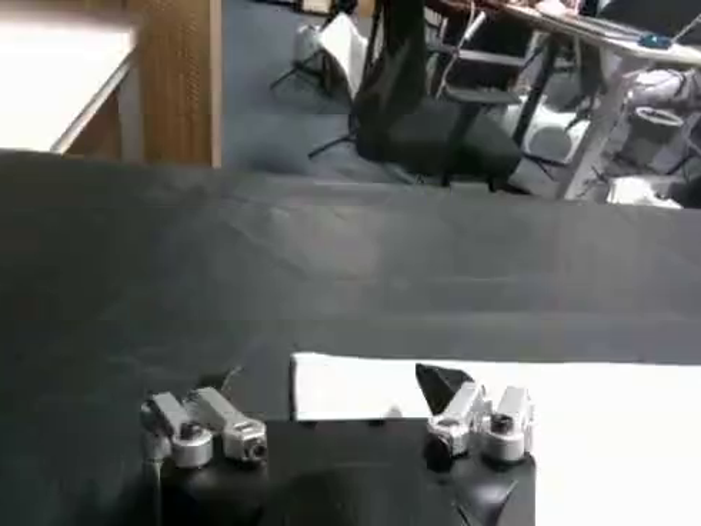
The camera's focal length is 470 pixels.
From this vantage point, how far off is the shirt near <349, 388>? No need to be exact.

24 centimeters

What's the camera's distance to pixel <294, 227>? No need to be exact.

35 centimeters

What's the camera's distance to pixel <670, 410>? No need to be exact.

27 centimeters

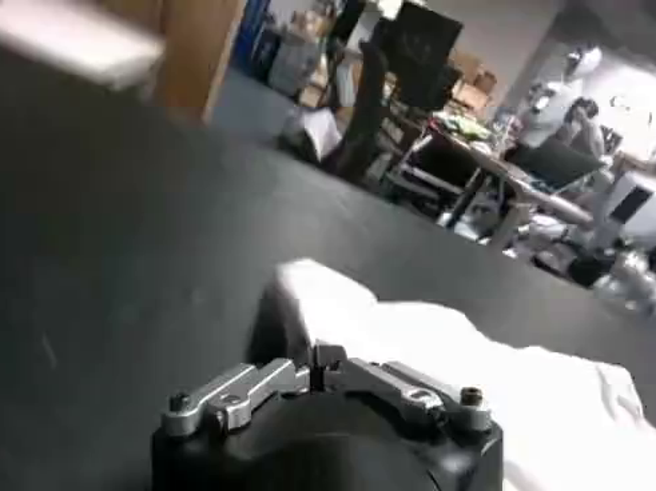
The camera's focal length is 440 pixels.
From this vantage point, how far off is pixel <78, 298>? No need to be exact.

22 centimeters

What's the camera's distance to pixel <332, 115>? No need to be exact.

346 centimeters

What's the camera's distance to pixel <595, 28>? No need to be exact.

621 centimeters

